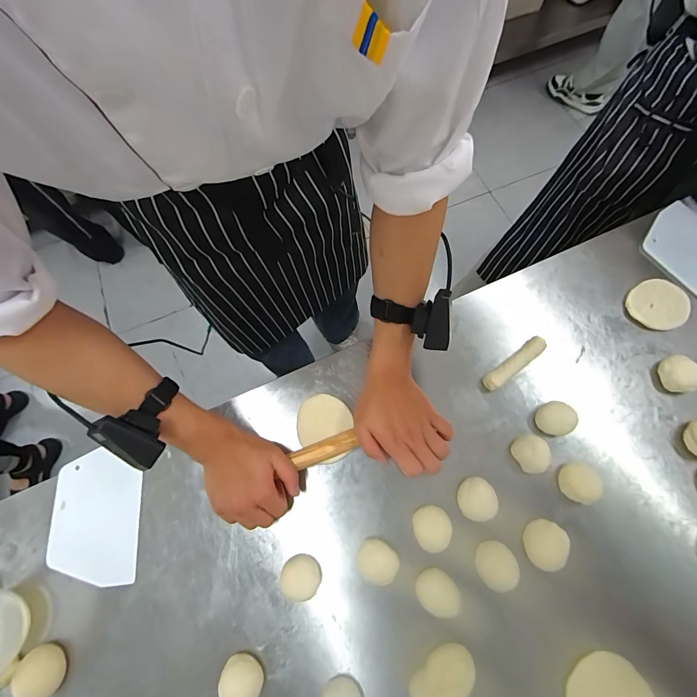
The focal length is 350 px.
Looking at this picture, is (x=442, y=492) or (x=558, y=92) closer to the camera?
(x=442, y=492)

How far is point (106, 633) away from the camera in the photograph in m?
0.45

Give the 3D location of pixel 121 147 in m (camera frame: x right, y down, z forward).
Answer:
(-0.163, -0.144, 0.248)

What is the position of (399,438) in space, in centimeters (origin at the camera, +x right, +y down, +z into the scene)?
(6.5, 11.5, 44.5)

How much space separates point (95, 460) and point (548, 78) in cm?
278.2

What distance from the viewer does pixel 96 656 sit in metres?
0.44

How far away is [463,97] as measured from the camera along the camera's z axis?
0.29 metres

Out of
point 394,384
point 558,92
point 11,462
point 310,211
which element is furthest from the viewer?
point 558,92

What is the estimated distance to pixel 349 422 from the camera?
507 mm

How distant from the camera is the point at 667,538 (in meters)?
0.45

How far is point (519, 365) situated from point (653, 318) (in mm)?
233

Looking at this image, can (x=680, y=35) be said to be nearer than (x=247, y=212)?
No

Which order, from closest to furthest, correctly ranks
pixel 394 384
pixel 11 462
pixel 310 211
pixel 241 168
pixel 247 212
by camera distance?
pixel 241 168 < pixel 394 384 < pixel 247 212 < pixel 310 211 < pixel 11 462

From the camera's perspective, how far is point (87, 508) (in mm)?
497

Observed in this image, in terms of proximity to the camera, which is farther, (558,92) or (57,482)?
(558,92)

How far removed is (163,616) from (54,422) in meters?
1.22

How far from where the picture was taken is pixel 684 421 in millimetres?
488

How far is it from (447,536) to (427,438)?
0.13 metres

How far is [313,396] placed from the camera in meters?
0.52

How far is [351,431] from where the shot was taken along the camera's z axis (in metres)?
0.48

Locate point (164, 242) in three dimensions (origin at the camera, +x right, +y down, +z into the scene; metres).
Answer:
(-0.278, -0.161, 0.523)

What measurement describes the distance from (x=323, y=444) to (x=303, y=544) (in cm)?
13.2

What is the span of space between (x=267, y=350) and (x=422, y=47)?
30.10 inches
